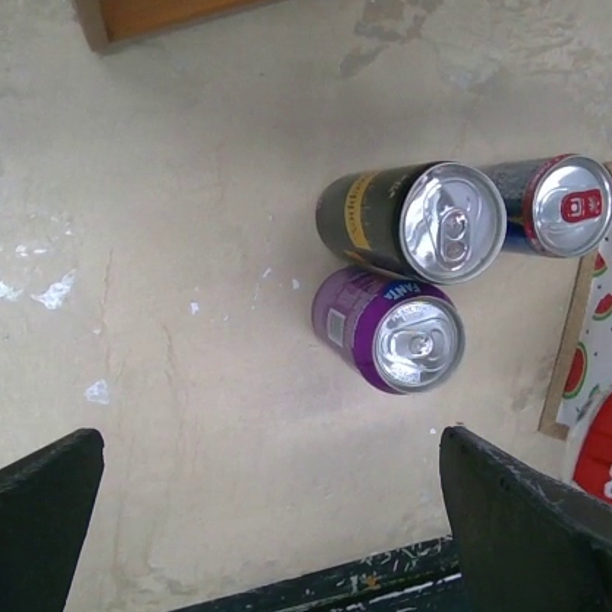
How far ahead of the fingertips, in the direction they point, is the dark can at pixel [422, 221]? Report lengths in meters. 0.132 meters
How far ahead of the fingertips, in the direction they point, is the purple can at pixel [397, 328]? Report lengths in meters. 0.127 meters
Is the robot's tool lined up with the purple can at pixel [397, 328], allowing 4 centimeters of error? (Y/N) N
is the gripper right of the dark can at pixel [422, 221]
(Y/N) N
